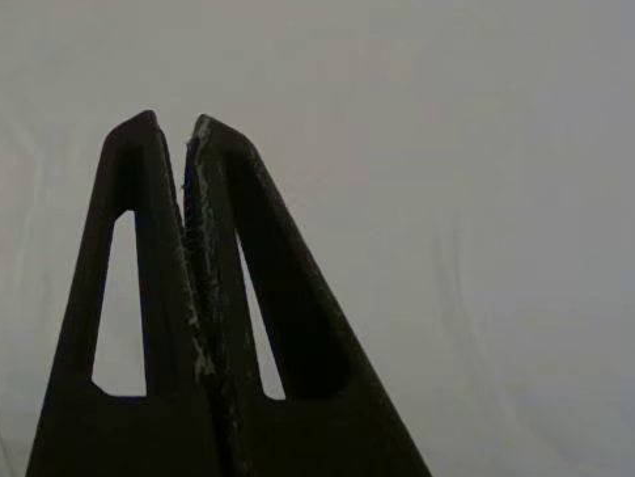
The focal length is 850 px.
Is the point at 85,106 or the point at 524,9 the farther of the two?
the point at 524,9

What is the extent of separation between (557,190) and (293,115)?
117 mm

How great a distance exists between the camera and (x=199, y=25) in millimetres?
442

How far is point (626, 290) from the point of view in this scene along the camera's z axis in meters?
0.37

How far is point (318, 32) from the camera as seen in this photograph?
44.8 centimetres

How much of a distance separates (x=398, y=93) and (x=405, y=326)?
131mm

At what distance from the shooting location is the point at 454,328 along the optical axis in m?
0.34

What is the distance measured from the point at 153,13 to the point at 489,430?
26.6cm

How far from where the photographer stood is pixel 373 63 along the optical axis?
43.3 centimetres

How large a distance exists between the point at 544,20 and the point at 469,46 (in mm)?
49

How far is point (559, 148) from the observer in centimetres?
40.9

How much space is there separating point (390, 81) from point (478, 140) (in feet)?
0.17

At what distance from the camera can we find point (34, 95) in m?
0.39

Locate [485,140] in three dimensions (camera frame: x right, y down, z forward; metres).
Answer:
(0.073, -0.045, 0.406)

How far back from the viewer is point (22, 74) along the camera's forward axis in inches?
15.75

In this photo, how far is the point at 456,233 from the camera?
37.0cm

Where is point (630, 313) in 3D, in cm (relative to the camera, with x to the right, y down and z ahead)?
(11.6, 2.8, 36.0)

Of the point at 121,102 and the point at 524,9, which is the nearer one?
the point at 121,102

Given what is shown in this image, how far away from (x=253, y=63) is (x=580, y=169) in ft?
0.51

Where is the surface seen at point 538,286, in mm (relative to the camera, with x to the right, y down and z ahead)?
(83, 18, 361)
